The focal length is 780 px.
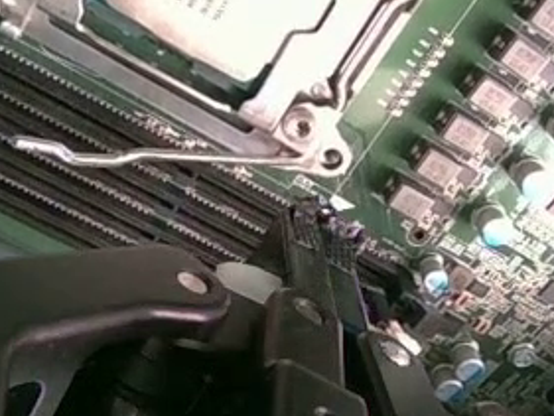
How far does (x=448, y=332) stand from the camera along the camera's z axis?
22.1 centimetres

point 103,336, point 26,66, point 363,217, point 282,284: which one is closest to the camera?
point 103,336

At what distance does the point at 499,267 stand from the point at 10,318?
0.153 meters

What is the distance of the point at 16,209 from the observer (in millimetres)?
195

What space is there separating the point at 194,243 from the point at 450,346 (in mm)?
80

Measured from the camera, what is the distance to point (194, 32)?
17.2 centimetres

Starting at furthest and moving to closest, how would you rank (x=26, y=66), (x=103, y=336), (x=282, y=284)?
1. (x=26, y=66)
2. (x=282, y=284)
3. (x=103, y=336)

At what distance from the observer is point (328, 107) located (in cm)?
18.5

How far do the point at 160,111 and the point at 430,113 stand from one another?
0.064 m

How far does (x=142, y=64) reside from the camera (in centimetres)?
18.0

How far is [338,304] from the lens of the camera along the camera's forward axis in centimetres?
13.6

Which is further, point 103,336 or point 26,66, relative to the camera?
point 26,66

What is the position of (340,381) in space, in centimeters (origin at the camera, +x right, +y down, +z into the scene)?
(0.9, 2.5, 11.0)

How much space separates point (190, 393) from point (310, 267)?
4.2cm

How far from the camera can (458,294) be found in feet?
0.702

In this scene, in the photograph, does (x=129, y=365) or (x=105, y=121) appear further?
(x=105, y=121)

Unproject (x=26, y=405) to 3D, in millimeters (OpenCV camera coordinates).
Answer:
(-31, 24, 92)

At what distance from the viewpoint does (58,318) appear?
9.2cm

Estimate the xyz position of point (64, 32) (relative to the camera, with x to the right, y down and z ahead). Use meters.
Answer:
(-0.047, -0.039, 0.177)

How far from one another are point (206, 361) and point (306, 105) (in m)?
0.085

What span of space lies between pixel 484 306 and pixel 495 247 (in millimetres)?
18

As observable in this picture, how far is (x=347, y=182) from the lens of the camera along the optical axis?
0.199 meters

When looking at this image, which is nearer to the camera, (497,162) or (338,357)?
(338,357)
